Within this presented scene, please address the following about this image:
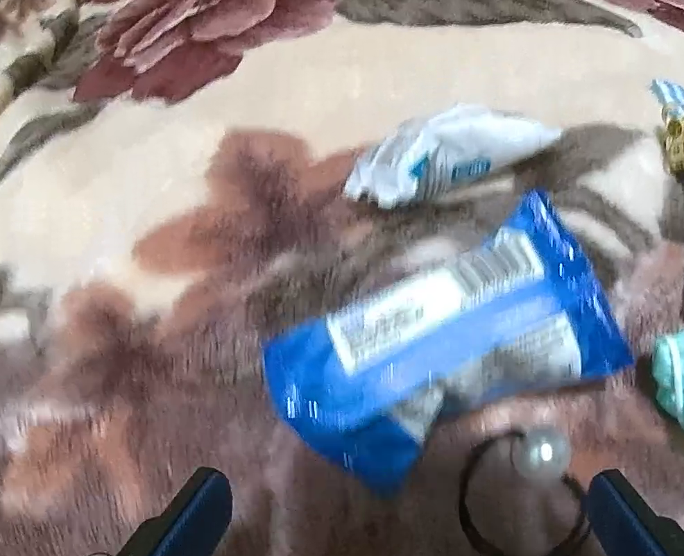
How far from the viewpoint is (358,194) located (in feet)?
0.617

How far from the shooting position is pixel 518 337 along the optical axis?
0.128 meters

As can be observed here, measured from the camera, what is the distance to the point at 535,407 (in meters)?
0.148

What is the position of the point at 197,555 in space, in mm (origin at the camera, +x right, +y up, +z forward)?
(-36, -61, 79)

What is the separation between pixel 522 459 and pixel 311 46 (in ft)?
1.198

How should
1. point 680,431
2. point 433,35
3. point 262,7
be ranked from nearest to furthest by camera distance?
point 680,431
point 433,35
point 262,7

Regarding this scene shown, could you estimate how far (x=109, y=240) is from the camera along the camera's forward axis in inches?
9.11

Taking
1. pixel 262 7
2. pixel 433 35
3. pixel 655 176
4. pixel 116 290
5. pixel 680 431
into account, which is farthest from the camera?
pixel 262 7

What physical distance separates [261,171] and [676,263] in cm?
21.8

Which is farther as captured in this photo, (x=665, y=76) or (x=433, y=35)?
(x=433, y=35)

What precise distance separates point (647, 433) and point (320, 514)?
0.441 feet

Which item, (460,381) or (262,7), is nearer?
(460,381)

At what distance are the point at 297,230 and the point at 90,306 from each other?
12.2cm

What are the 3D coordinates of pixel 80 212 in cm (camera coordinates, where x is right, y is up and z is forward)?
(-18.5, 5.4, 26.0)

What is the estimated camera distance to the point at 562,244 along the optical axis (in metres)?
0.136

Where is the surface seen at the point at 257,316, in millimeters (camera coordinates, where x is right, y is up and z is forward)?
(-37, -15, 181)

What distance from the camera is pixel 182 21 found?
0.491 m

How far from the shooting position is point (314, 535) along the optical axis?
5.16 inches

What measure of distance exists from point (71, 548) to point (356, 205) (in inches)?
8.11

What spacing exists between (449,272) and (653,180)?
0.434 ft

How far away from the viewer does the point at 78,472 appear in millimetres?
149

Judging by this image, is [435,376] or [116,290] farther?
[116,290]

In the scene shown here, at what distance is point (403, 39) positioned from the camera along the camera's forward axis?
32.0 centimetres
